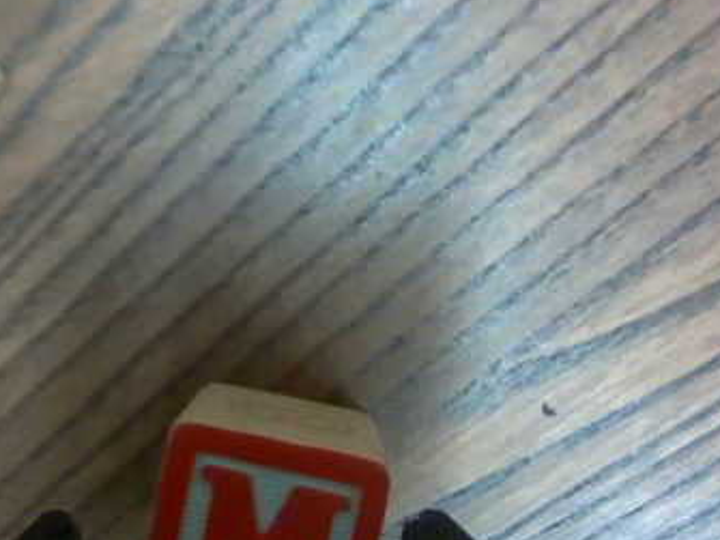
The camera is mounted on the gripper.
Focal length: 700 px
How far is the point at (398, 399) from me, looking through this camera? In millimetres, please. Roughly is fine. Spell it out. One hundred twenty-three millimetres
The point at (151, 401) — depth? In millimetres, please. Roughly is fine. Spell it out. One hundred twenty millimetres
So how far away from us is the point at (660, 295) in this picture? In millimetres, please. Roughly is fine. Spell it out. One hundred twenty-five millimetres
